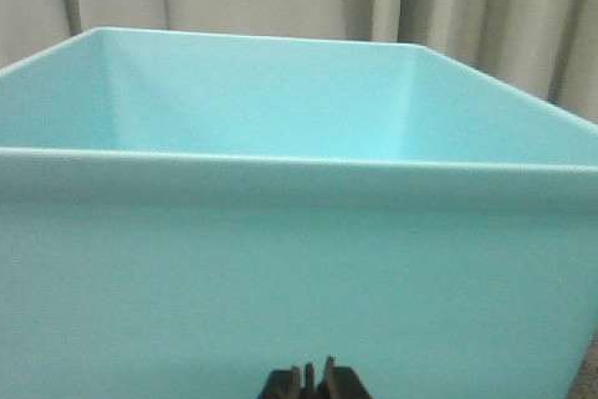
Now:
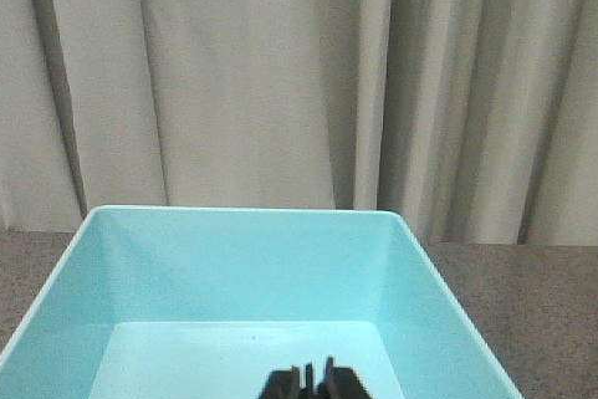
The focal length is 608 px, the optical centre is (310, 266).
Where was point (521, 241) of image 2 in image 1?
hidden
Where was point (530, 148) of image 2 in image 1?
[558, 21]
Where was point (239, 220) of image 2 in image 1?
[251, 48]
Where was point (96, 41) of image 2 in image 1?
out of view
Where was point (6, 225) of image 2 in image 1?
hidden
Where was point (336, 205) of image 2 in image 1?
hidden
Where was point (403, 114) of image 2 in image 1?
out of view
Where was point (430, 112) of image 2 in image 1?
out of view
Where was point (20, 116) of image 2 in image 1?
out of view
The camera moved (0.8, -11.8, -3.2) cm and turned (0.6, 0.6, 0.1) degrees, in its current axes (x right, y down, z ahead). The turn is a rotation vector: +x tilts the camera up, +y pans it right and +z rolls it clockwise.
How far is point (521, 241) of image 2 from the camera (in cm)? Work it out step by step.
In image 1: hidden, so can't triangulate
Depth by eye ≈ 75.4 cm
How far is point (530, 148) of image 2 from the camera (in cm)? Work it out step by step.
In image 1: (558, 21)
Lens distortion: small
Corrected for the turn = (558, 21) rotated by (-0.6, -0.6, -0.1) degrees = (549, 29)
Disparity in y = 29 − 148 = -119 px
Pixels from centre = 29 − 266 = -237 px
Depth = (focal length × move down − pixels from centre × move ahead) / disparity = (608 × (-11.8) − (-237) × (-3.2)) / (-119) = (-7174.4 − 758.4) / (-119) = -7932.8 / (-119) = 66.7 cm
